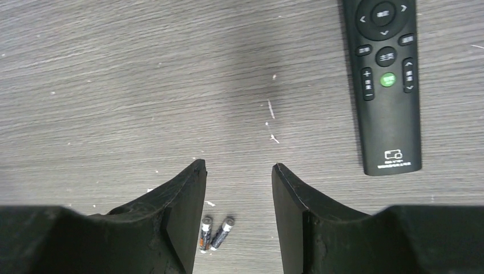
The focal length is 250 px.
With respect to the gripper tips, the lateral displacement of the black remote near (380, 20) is 3.4 inches to the right.
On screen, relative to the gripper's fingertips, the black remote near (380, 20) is higher.
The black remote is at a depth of 5.8 inches.
